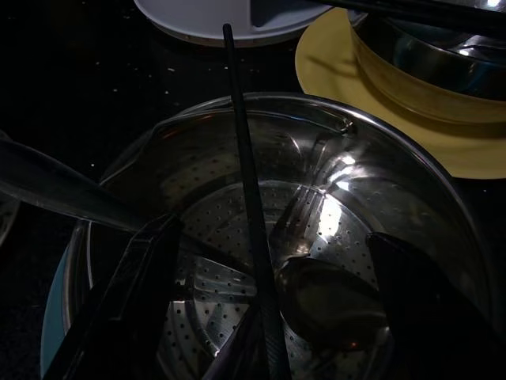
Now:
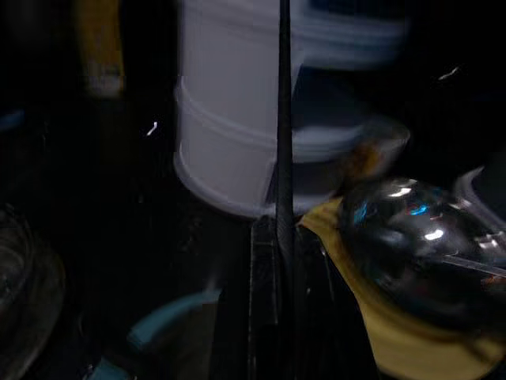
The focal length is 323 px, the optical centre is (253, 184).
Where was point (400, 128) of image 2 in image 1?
out of view
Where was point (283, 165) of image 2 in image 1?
moved
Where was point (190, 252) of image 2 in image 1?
[176, 102]
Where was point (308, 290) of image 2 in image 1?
on the gripper
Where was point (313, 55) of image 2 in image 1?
out of view
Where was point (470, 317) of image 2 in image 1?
out of view
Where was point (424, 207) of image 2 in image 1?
out of view
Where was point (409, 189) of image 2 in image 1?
out of view
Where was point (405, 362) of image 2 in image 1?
[460, 162]
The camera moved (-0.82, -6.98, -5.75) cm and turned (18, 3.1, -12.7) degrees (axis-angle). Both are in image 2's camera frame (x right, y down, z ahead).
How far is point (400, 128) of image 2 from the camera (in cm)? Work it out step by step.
Match in image 1: out of view, so can't triangulate
Estimated depth: about 49.6 cm
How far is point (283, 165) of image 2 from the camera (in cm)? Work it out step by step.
Match in image 1: it moved, so can't triangulate
Estimated depth: about 11.1 cm
